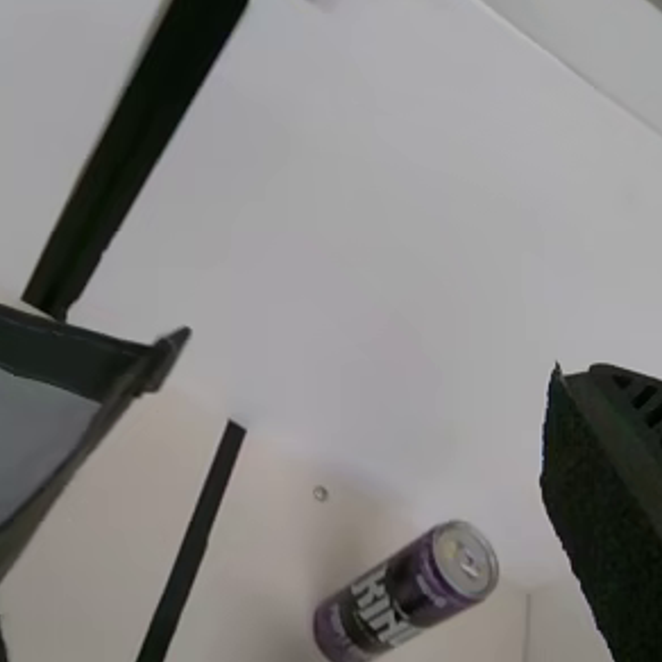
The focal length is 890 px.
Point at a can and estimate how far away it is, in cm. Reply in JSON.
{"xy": [404, 597], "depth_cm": 59.7}
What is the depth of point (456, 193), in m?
0.561
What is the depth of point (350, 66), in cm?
51.7
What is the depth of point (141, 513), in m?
0.655
